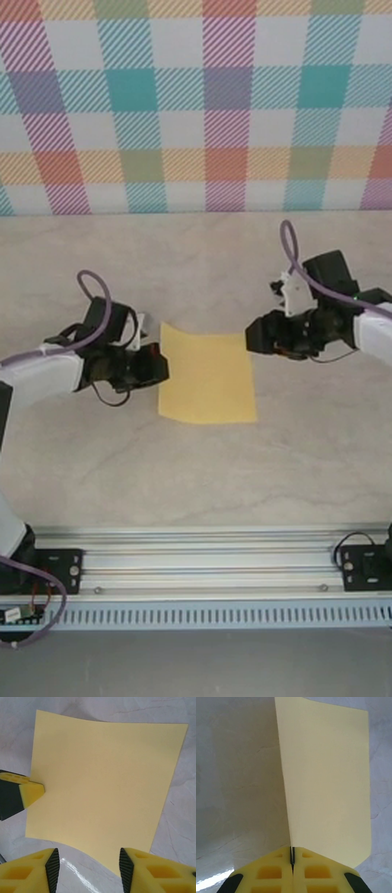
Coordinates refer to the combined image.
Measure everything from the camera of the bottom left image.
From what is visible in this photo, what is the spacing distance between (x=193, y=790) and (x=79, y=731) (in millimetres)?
168

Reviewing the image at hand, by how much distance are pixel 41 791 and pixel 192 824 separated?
19.2cm

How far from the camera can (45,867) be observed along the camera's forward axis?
2.63 inches

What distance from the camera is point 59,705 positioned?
26.0cm

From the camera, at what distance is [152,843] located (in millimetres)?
185

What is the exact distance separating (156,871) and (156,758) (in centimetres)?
13.3

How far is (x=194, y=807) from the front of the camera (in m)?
0.16

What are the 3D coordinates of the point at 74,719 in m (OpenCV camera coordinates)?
(-0.036, -0.114, 0.241)

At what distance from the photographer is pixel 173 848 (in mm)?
172

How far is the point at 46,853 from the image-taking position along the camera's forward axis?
0.08 metres

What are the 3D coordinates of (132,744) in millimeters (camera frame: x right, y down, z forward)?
(41, -59, 191)

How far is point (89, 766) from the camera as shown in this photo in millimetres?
231

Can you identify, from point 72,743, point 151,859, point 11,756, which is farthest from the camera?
point 11,756

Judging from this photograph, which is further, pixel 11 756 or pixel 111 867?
pixel 11 756

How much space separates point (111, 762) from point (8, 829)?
34.4 centimetres

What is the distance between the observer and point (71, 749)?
0.792ft

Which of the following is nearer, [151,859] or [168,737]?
[151,859]
